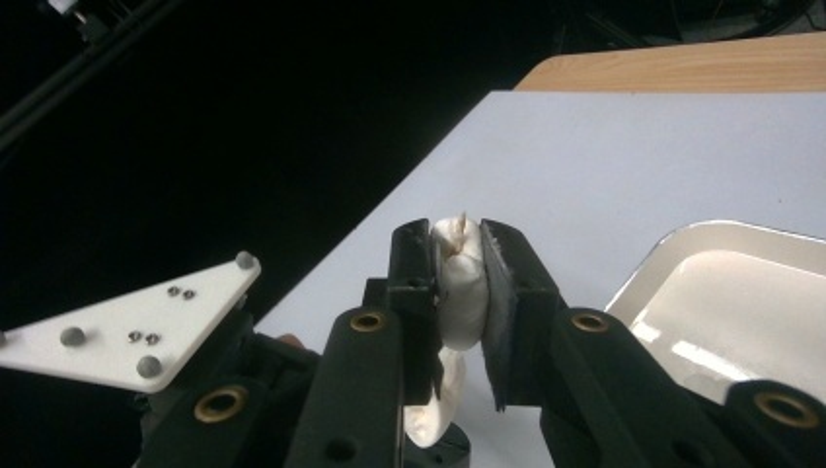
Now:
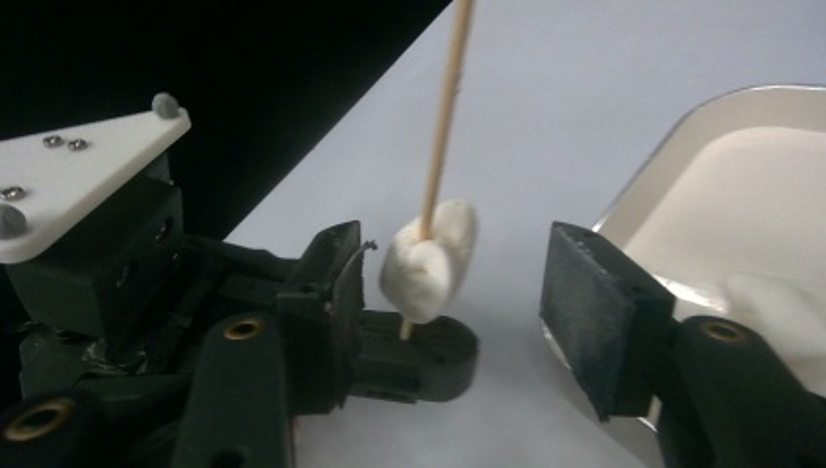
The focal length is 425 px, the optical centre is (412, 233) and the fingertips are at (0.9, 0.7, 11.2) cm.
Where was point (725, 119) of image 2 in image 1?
[694, 243]
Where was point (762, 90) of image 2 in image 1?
[717, 223]
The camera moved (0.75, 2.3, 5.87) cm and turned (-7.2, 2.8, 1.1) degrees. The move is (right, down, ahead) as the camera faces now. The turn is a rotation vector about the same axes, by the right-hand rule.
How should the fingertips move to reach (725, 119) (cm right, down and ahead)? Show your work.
In image 1: (694, 243)
Lens distortion: small
Without the rotation = (694, 243) rotated by (7.2, -2.8, -1.1) degrees = (666, 185)
Parallax in y = 185 − 119 = 66 px
Pixels from centre = 185 − 233 = -48 px
Depth = (focal length × move down − pixels from centre × move ahead) ÷ parallax = (425 × 2.3 − (-48) × 5.87) ÷ 66 = (977.5 − (-281.76)) ÷ 66 = 1259.26 ÷ 66 = 19.1 cm
Right of the camera ≈ 14.2 cm
Down from the camera ≈ -5.2 cm
From the fingertips = (right, down, depth) − fingertips = (14.2, -5.2, 19.1) − (0.9, 0.7, 11.2) = (13.3, -5.9, 7.9) cm
Between the fingers? no
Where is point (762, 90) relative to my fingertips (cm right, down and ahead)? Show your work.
In image 1: (717, 223)
Lens distortion: small
Without the rotation = (717, 223) rotated by (7.2, -2.8, -1.1) degrees = (689, 165)
Parallax in y = 165 − 90 = 75 px
Pixels from centre = 165 − 233 = -68 px
Depth = (focal length × move down − pixels from centre × move ahead) ÷ parallax = (425 × 2.3 − (-68) × 5.87) ÷ 75 = (977.5 − (-399.16)) ÷ 75 = 1376.66 ÷ 75 = 18.4 cm
Right of the camera ≈ 15.3 cm
Down from the camera ≈ -6.3 cm
From the fingertips = (right, down, depth) − fingertips = (15.3, -6.3, 18.4) − (0.9, 0.7, 11.2) = (14.4, -7.0, 7.2) cm
Between the fingers? no
